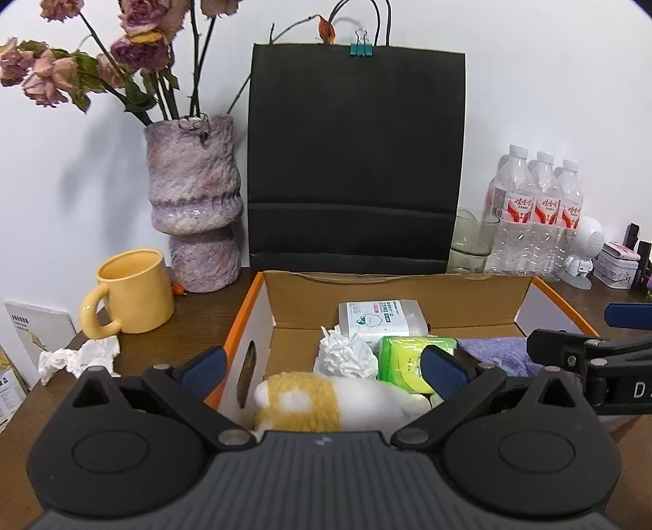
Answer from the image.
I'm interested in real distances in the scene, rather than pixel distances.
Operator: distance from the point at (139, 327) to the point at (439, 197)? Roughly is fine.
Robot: approx 15 inches
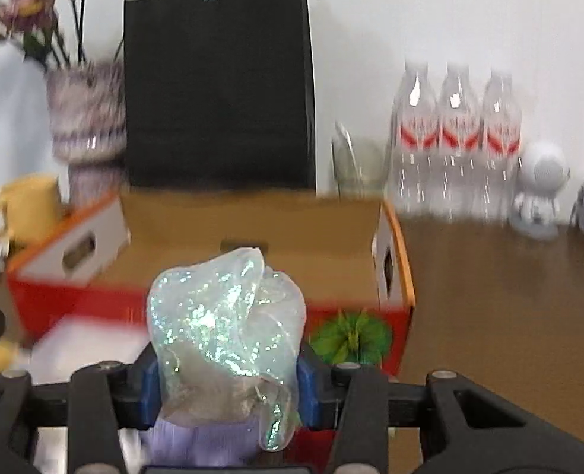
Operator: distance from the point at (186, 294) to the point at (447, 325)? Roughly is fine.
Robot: approx 12 inches
